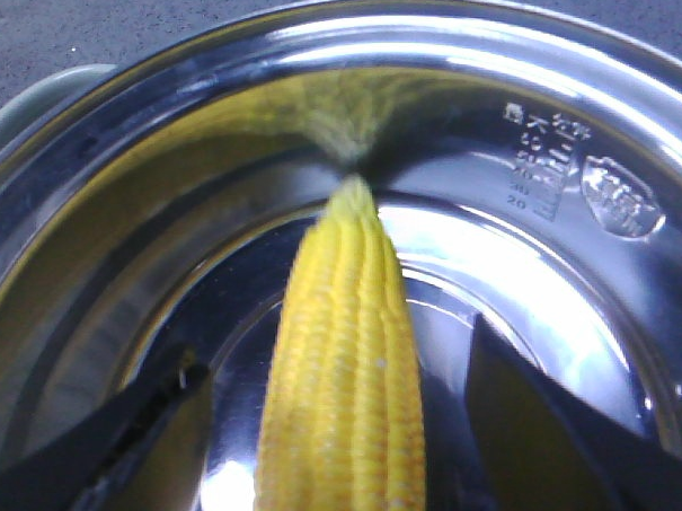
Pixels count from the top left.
Query: whats the distance to the corn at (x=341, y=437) from the gripper fingers
Result: My estimate: 1.9 cm.
